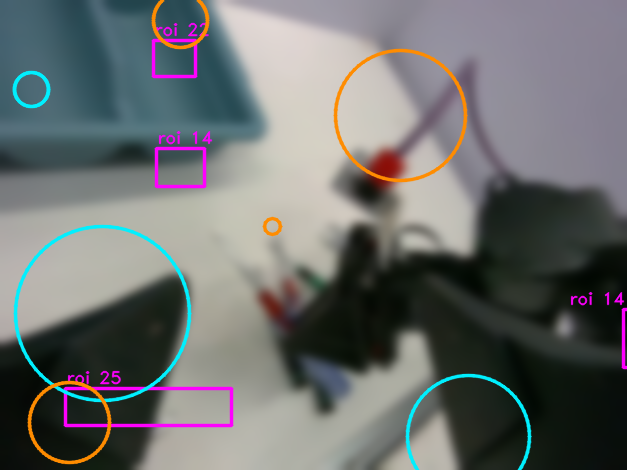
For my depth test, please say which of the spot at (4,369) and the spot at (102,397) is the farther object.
the spot at (102,397)
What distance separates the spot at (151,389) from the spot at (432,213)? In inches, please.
approx. 25.7 inches
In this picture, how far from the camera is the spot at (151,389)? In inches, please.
approx. 4.7 inches
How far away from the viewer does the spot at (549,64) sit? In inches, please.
approx. 28.3 inches
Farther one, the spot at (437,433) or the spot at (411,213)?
the spot at (411,213)
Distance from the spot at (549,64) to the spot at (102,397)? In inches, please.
approx. 34.7 inches
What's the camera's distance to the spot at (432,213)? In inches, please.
approx. 27.8 inches
